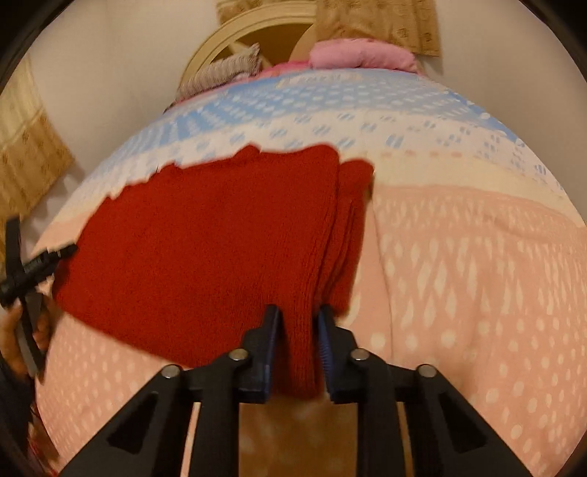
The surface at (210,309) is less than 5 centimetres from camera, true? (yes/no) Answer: No.
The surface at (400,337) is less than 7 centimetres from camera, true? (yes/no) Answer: No.
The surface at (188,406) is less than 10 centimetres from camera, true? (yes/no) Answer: Yes.
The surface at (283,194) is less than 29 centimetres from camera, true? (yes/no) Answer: Yes.
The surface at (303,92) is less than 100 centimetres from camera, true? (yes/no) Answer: Yes.
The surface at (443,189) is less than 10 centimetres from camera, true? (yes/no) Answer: No.
